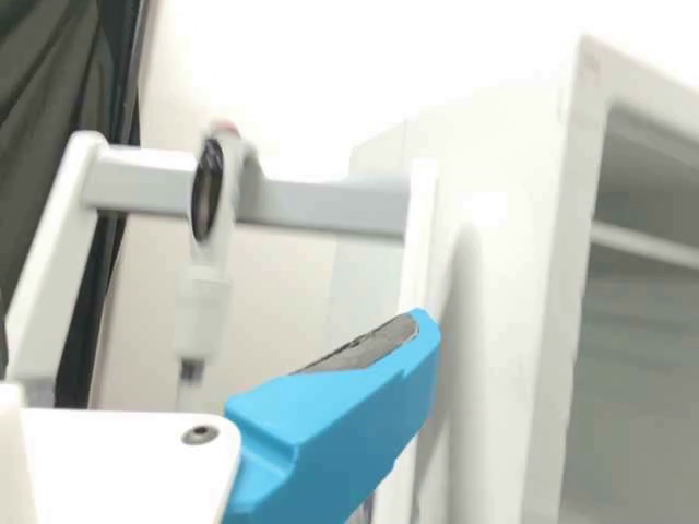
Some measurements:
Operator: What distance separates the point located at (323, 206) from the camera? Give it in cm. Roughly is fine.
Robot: 35 centimetres
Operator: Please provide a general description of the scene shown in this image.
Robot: A blue gripper finger with a grey pad extends from a white mount in the foreground. Behind it are a blurred, mostly white frame with a device hanging from it and, on the right, a white cabinet-like structure with an open front. Dark, draped material is visible at the upper left.
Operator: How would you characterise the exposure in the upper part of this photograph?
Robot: Very bright and overexposed.
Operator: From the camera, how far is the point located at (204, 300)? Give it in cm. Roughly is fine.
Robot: 32 centimetres
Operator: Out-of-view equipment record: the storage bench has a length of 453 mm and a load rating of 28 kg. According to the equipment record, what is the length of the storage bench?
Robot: 453 mm.
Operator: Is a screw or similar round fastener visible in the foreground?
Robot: Yes, one is visible.
